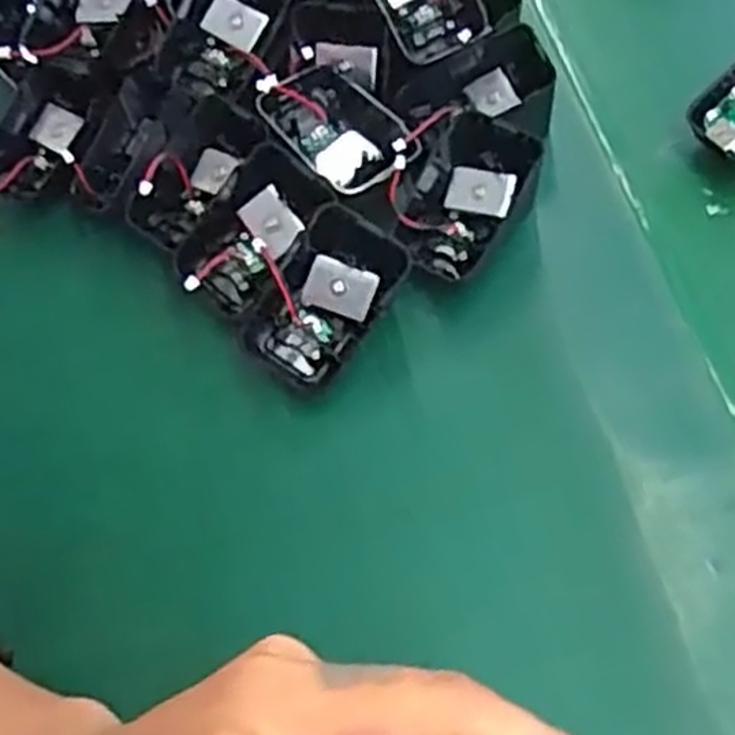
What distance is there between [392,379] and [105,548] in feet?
0.42

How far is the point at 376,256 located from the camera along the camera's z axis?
1.248 feet

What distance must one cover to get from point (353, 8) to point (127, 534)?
0.782 feet

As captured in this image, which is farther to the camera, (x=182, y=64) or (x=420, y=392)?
(x=182, y=64)

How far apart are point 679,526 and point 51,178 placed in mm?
315

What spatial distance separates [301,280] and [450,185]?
7.7cm

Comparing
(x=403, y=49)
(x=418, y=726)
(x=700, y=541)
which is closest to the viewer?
(x=418, y=726)

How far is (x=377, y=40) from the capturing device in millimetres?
413

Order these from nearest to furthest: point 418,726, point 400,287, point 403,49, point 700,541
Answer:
point 418,726 → point 700,541 → point 400,287 → point 403,49

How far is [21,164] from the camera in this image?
44.8cm

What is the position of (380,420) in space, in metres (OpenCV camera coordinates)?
(0.005, 0.021, 0.385)

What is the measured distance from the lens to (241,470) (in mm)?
382

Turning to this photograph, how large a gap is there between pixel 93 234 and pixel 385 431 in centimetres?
16.8

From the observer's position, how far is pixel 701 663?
32.2 centimetres

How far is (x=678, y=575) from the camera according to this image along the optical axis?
0.33 m

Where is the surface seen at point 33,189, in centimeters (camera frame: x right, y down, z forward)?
(-15.6, -8.4, 45.5)

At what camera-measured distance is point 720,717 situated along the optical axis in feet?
1.03

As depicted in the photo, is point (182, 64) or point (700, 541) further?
point (182, 64)

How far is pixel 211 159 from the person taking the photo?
0.43 m

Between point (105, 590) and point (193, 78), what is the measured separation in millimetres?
234

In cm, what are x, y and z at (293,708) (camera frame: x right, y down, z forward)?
(-1.6, 7.6, 22.0)

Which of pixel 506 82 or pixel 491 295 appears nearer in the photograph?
pixel 491 295

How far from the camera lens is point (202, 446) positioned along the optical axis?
0.39 metres
